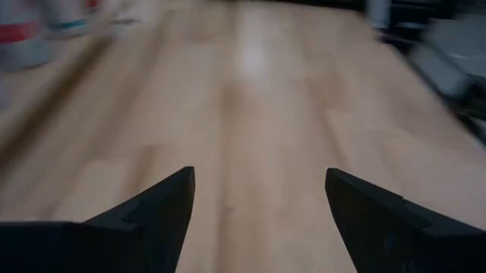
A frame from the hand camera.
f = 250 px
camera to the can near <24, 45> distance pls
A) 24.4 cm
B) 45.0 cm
A
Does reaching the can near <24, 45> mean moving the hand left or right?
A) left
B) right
A
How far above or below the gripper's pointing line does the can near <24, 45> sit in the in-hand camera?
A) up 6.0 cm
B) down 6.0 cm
A
